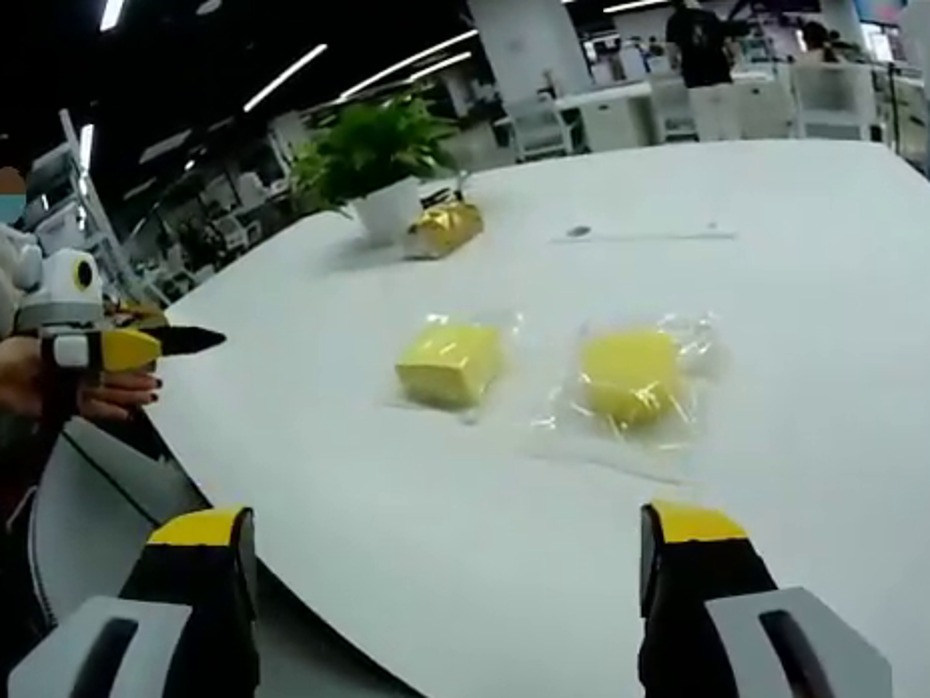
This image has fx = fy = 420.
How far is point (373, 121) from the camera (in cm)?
79.4
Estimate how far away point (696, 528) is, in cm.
7.9
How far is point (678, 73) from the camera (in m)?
2.18
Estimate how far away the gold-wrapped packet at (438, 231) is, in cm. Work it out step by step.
Actual span ≈ 15.1 cm
Edges: (408, 253), (474, 207)
Span in pixels = √((474 − 408)² + (253 − 207)²) = 80 px
Distance from the camera = focal length × actual span / span in pixels = 420 × 15.1 / 80 = 79.3 cm
